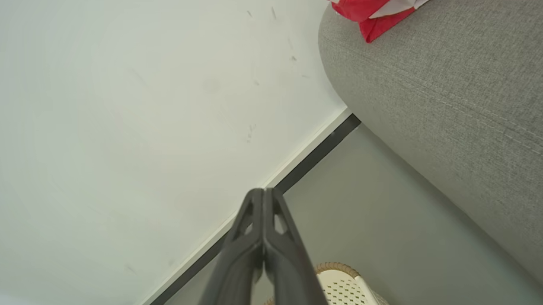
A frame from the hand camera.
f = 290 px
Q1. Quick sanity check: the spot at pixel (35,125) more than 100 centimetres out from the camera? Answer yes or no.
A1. no

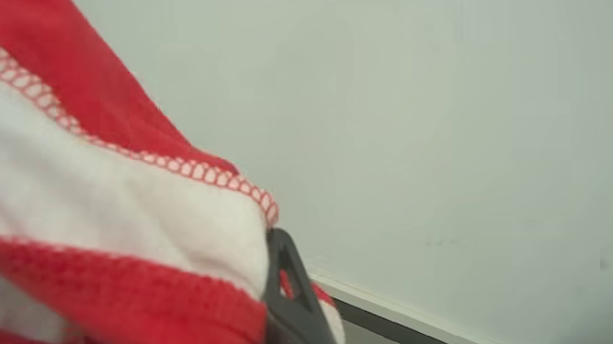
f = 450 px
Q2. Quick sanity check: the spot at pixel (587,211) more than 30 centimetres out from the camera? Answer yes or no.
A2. yes

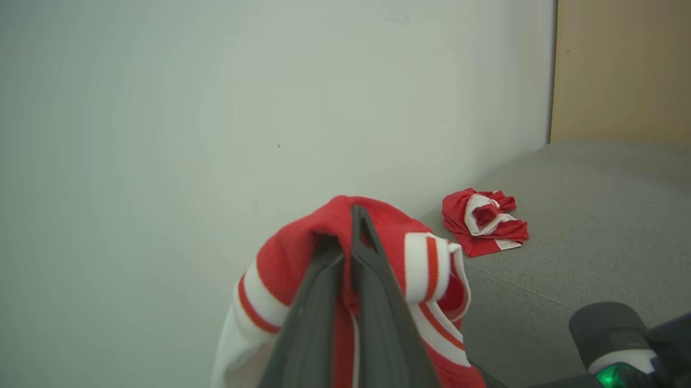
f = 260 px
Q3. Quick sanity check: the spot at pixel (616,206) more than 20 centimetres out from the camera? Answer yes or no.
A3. yes

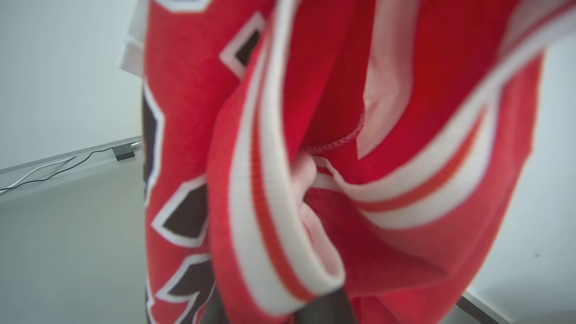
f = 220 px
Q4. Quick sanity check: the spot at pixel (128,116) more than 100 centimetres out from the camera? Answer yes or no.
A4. no

